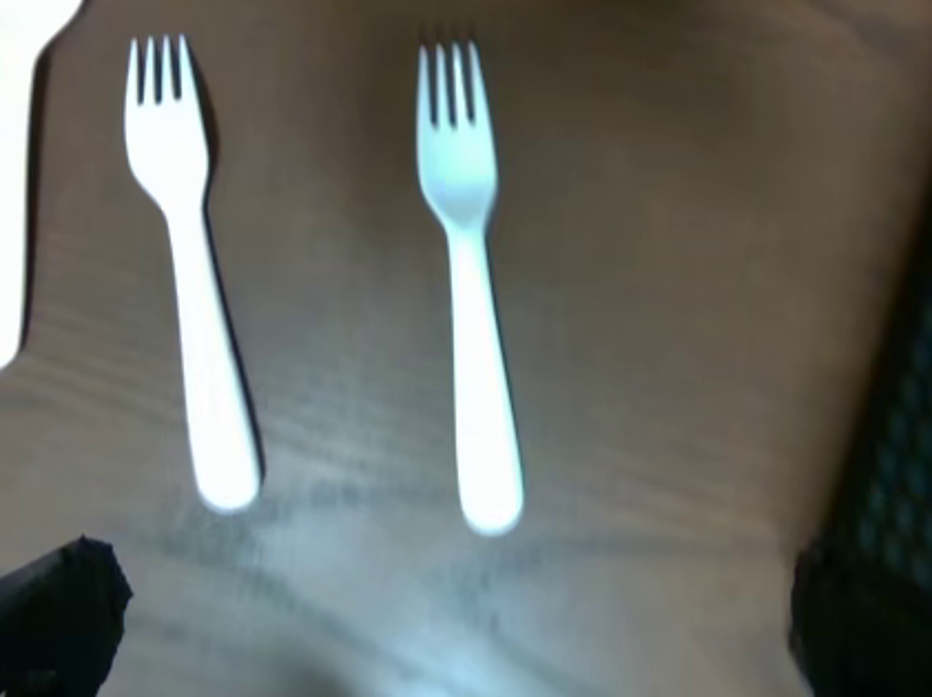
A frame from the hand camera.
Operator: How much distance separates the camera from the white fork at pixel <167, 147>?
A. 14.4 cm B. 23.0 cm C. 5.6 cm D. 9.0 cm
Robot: B
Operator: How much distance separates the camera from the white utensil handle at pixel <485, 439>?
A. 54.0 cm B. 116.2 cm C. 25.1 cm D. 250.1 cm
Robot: C
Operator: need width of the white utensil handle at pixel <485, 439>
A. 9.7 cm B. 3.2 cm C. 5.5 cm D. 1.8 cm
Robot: D
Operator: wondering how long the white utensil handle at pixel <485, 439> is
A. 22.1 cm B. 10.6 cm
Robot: B
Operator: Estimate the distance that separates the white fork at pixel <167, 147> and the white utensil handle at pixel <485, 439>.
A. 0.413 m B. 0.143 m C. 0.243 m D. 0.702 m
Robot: B
